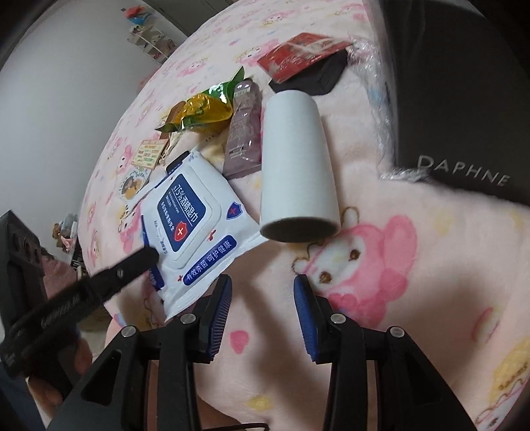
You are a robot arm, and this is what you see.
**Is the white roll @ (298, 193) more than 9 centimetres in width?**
No

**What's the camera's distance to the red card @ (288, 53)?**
The red card @ (288, 53) is at a depth of 18.0 centimetres.

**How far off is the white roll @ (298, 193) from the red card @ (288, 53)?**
A straight line from the red card @ (288, 53) to the white roll @ (298, 193) would be 21.2 centimetres long.

